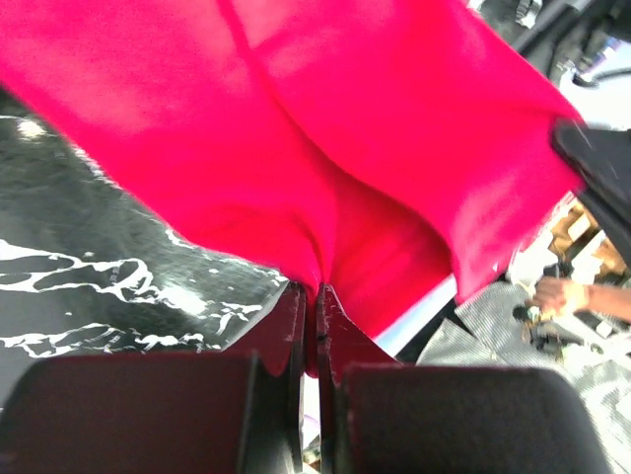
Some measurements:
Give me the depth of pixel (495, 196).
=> 164 millimeters
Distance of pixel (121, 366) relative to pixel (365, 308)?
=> 120 millimeters
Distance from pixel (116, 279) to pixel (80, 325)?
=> 34 millimeters
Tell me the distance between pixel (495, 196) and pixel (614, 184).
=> 53 millimeters
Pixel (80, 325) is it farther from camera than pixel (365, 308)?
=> yes
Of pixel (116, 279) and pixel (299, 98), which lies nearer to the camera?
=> pixel (299, 98)
